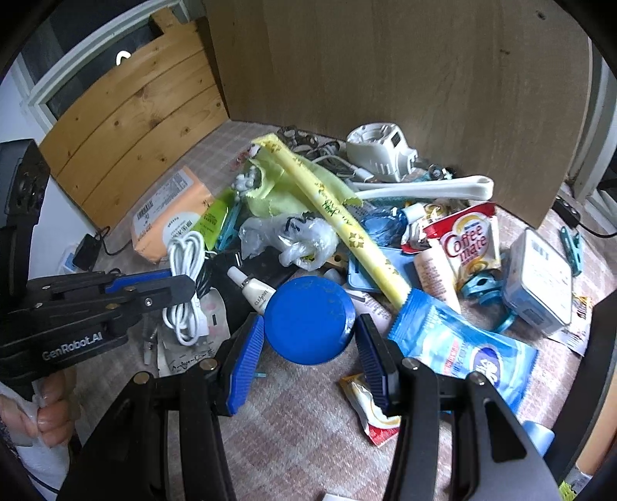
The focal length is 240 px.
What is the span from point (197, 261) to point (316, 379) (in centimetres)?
12.1

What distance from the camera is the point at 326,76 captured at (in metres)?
0.224

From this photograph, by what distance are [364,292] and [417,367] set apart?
8.9 cm

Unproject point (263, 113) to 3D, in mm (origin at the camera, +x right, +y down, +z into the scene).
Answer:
(-78, -245, 348)

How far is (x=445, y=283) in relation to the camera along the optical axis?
141mm

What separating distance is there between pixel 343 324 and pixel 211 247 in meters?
0.173

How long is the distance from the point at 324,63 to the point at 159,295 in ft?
0.946

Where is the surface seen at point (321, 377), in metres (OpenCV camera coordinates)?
(0.009, 0.086, 0.155)

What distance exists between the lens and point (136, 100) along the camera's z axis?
0.932 feet

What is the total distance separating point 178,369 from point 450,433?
0.712ft

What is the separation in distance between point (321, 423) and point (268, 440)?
0.044 m

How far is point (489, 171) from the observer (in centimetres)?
16.8

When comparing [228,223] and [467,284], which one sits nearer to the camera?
[467,284]

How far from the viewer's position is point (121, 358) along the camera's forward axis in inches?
7.94

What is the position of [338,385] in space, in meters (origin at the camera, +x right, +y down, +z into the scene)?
(0.020, 0.090, 0.149)

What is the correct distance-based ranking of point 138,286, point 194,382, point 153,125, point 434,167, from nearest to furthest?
point 194,382 < point 138,286 < point 434,167 < point 153,125

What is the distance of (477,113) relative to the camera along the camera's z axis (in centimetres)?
14.1

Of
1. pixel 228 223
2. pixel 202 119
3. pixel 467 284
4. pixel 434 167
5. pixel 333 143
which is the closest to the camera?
pixel 467 284

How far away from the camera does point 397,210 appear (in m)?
0.180

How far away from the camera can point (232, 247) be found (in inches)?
8.86

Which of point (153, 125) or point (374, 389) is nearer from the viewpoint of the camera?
point (374, 389)

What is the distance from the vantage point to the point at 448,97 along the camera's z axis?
151mm
